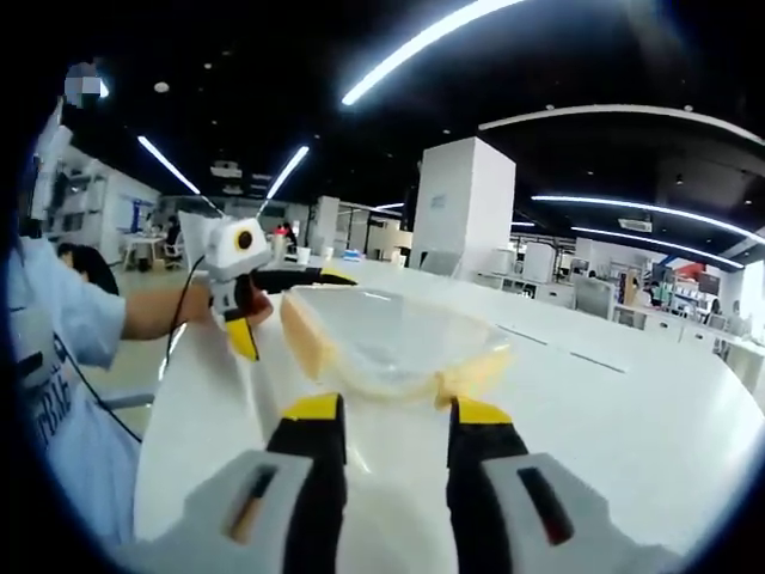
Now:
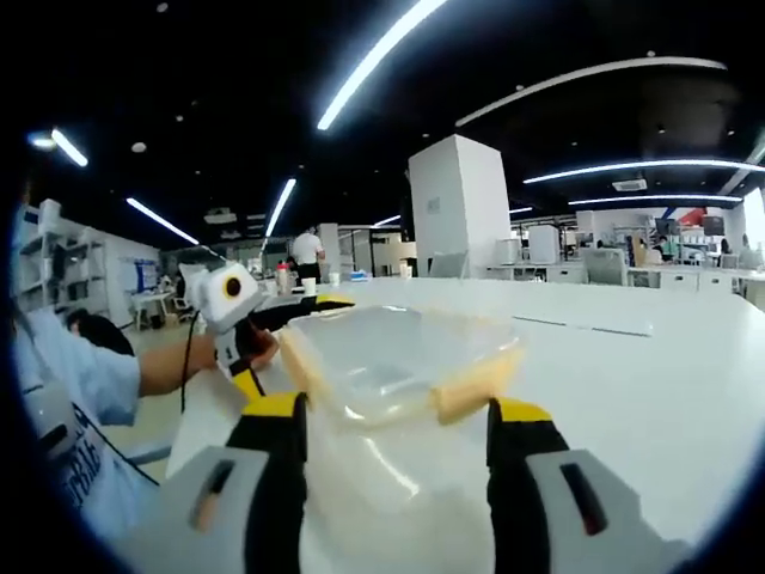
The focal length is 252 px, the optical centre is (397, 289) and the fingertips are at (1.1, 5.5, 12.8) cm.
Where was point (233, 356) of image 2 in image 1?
[230, 305]
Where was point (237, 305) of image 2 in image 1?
[244, 258]
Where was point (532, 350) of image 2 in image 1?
[517, 359]
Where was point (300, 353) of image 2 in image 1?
[309, 320]
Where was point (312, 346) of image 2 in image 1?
[319, 315]
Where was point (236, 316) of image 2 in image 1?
[240, 269]
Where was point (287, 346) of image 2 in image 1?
[293, 311]
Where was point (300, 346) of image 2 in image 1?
[308, 313]
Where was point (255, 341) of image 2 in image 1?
[250, 300]
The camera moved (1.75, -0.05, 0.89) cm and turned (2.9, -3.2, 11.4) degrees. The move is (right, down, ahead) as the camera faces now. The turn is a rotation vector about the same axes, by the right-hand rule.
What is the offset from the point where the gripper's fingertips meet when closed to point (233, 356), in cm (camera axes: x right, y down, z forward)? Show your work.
Same point in image 1: (230, 305)
Lens distortion: too large to triangulate
Depth by eye ≈ 19.7 cm
Right of the camera ≈ -15.7 cm
Down from the camera ≈ 6.5 cm
Offset = (right, down, depth) - fingertips = (-15.7, 6.5, 19.7) - (1.1, 5.5, 12.8) = (-16.8, 1.0, 6.9) cm
Is that point where the fingertips would close? no
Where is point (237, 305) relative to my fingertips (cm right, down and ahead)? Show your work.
Same point in image 1: (244, 258)
Lens distortion: too large to triangulate
Depth by eye ≈ 20.4 cm
Right of the camera ≈ -15.2 cm
Down from the camera ≈ 1.5 cm
Offset = (right, down, depth) - fingertips = (-15.2, 1.5, 20.4) - (1.1, 5.5, 12.8) = (-16.3, -4.0, 7.6) cm
Is that point where the fingertips would close? no
